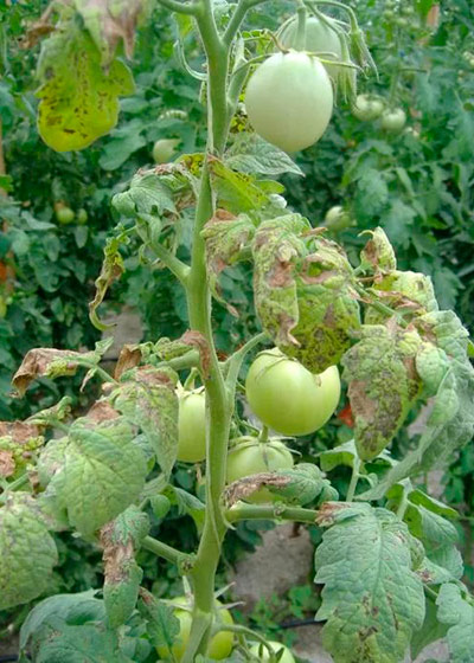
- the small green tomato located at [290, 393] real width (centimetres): 6.6
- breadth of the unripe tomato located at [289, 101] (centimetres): 5.3
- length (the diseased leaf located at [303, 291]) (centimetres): 8.9
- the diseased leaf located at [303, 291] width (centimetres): 5.8
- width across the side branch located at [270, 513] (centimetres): 1.0
